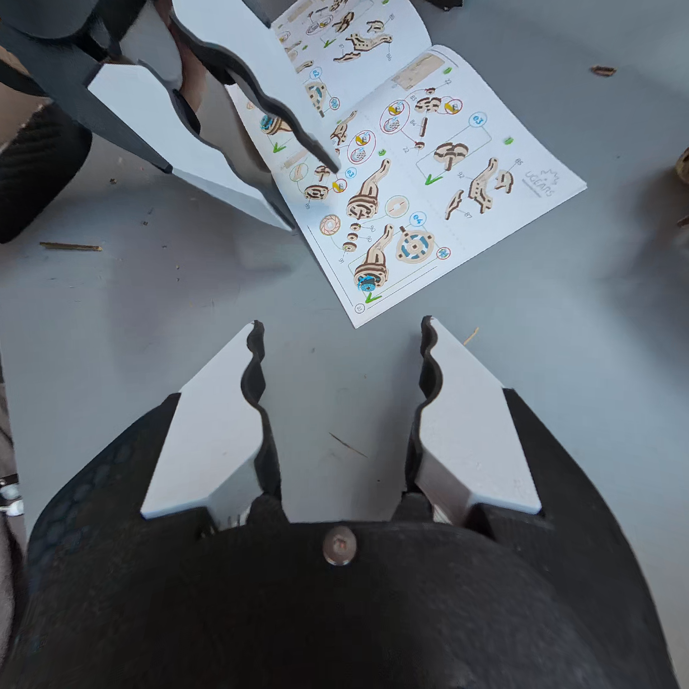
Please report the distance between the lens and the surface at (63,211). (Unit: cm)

Roughly 32.3 cm from the viewpoint.

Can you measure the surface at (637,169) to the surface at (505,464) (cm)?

It's about 17.4 cm.

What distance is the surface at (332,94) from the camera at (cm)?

It's about 20.9 cm away.

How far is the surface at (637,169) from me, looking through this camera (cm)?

The depth is 14.3 cm.

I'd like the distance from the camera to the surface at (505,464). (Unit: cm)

I'd say 6.8 cm.

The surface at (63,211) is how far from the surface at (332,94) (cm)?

~32.8 cm

